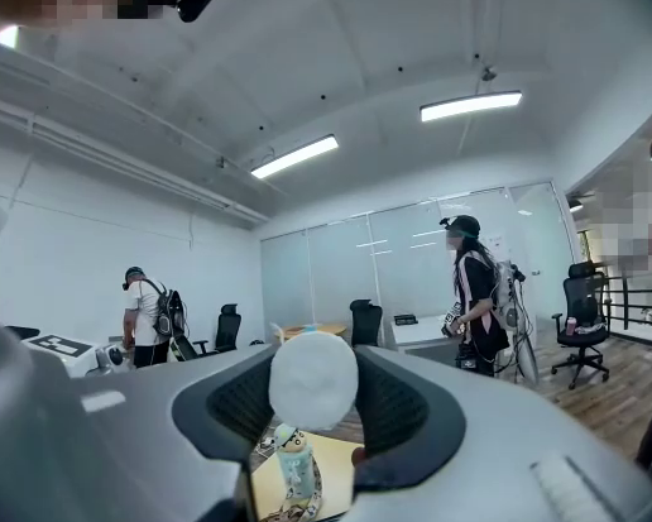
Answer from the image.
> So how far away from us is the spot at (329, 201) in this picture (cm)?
314.7 cm
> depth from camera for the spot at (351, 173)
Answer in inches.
119.0 in
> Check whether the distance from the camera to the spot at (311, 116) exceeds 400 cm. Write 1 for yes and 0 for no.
0
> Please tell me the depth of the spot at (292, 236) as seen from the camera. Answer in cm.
335.9 cm
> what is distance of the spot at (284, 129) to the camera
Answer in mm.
2455 mm
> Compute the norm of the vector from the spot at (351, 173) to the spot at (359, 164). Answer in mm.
200 mm
